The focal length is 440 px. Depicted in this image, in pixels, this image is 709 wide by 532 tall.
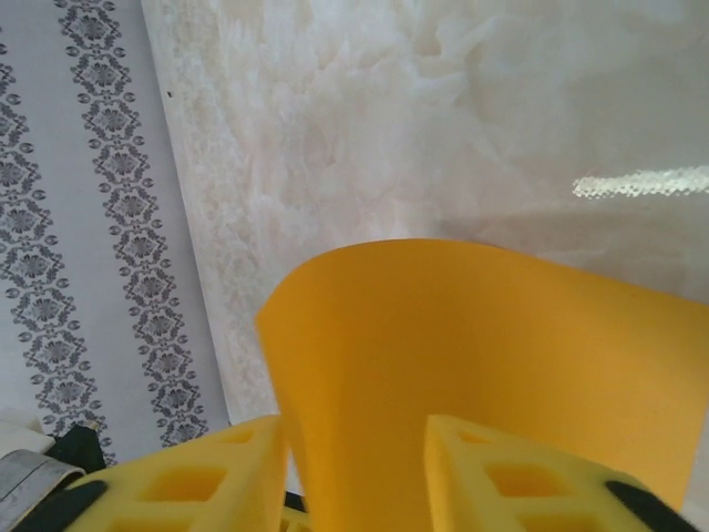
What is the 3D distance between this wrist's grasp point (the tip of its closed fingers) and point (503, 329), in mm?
58

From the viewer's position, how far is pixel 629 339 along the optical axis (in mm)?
100

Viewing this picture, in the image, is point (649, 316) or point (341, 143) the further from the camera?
point (341, 143)

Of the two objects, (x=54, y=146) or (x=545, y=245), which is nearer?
(x=545, y=245)

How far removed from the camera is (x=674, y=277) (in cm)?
9.5

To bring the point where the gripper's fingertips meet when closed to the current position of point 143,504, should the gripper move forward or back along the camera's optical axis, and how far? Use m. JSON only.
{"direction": "back", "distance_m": 0.035}

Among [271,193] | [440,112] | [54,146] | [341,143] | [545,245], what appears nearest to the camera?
[545,245]

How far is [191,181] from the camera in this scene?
540mm

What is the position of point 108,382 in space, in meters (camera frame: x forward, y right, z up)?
(0.610, -0.349, -0.158)

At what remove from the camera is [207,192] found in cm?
47.4

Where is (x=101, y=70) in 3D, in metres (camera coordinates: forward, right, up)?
(0.573, -0.337, 0.266)

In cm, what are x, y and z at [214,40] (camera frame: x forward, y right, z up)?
(34.3, -11.2, 18.3)

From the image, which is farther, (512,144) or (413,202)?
(413,202)

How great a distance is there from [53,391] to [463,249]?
0.642 m

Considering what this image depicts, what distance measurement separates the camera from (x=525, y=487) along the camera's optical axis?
0.071 m

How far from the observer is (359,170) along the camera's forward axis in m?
0.198

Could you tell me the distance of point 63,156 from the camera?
1.847 feet

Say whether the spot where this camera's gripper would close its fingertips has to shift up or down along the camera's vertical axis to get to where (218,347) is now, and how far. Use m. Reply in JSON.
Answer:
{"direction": "down", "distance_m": 0.073}

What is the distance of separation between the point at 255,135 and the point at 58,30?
44.3 cm

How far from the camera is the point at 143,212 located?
24.02 inches

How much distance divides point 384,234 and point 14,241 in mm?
571

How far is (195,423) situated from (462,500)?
692 millimetres

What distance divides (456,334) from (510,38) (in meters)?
0.087

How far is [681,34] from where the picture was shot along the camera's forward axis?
85mm

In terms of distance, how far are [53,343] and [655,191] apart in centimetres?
68.0

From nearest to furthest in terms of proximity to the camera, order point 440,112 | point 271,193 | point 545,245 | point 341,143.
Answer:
point 545,245, point 440,112, point 341,143, point 271,193

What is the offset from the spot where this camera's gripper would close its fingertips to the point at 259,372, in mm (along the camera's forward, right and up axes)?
(347, -97, -68)
